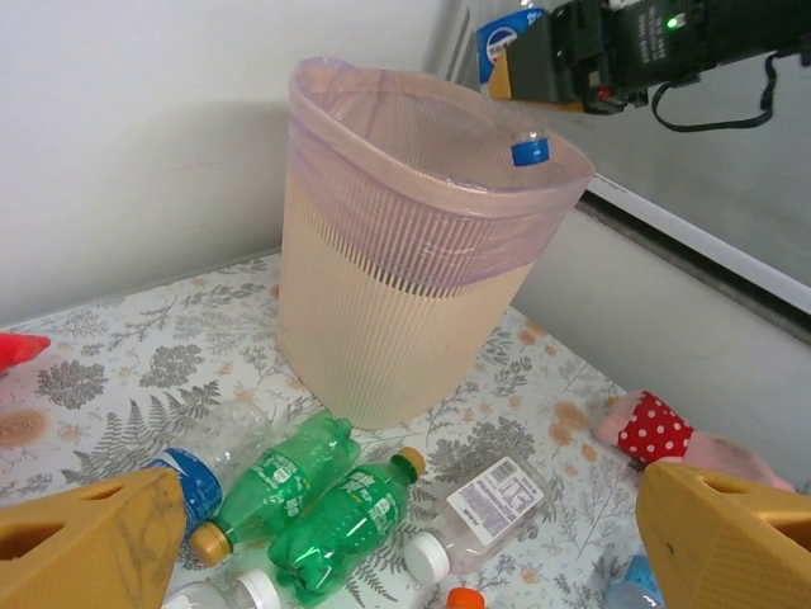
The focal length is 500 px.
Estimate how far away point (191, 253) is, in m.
0.697
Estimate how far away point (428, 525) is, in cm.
47.0
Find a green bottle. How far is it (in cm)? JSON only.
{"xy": [294, 472], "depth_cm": 40.9}
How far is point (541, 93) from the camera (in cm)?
36.1
